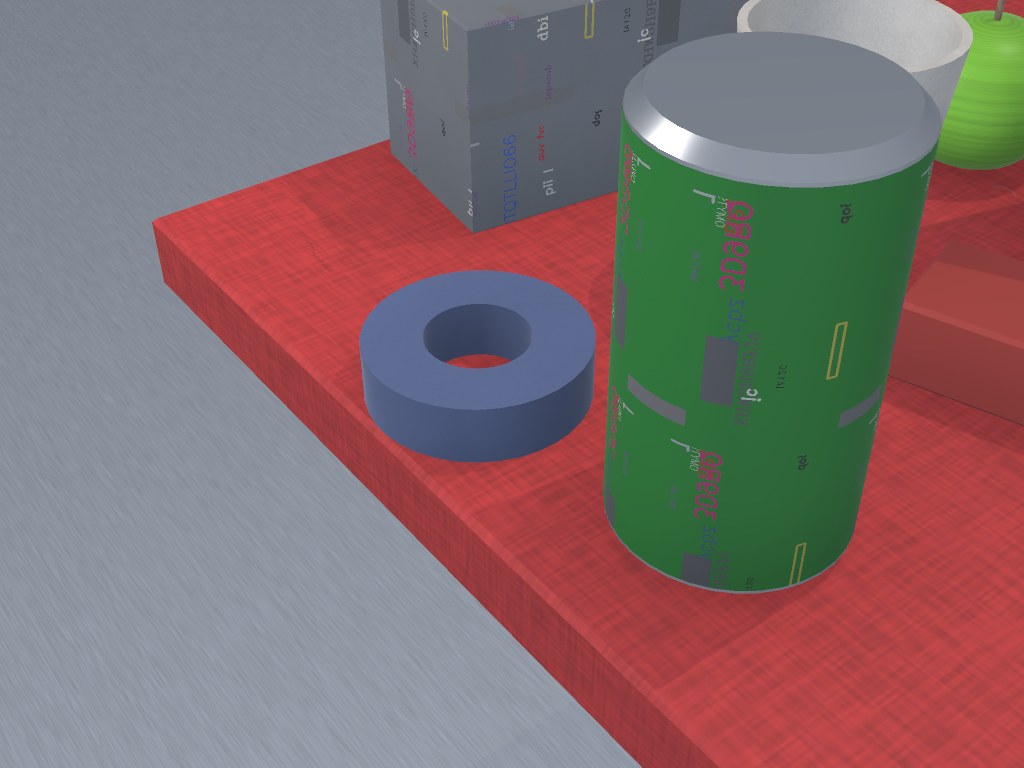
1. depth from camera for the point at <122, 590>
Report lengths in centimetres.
145.1 cm
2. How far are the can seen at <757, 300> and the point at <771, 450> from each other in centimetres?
4.1 cm
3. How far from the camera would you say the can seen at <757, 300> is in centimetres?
26.7 cm
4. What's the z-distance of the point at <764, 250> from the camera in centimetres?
25.9 cm
